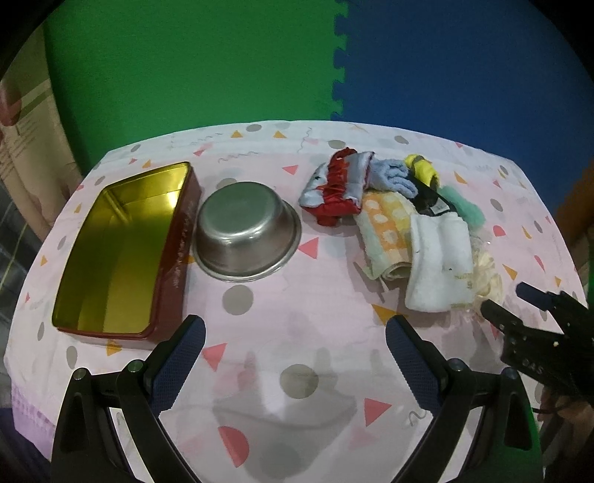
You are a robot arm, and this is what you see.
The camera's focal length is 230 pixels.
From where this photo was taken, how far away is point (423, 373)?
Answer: 67 mm.
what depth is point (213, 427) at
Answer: About 141 mm.
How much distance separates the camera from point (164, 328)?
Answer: The camera is 163 mm from point (164, 328).
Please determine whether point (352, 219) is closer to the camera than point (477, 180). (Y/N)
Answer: Y
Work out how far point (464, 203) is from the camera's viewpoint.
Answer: Its depth is about 245 mm.
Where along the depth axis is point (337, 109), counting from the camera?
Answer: It's roughly 406 mm from the lens.
